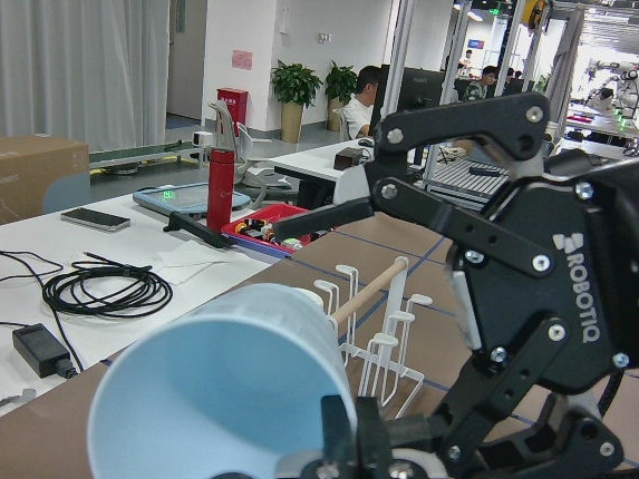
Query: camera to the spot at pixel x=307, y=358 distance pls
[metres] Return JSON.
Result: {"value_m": 0.216}
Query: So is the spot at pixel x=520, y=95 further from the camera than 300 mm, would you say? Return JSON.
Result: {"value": false}
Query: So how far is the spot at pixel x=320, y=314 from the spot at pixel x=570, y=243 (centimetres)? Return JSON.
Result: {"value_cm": 9.7}
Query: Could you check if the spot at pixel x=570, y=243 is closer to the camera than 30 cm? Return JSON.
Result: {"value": true}
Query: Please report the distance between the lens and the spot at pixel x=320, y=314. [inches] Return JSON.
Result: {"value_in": 8.2}
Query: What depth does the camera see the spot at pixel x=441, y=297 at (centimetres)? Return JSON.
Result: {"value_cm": 102.6}
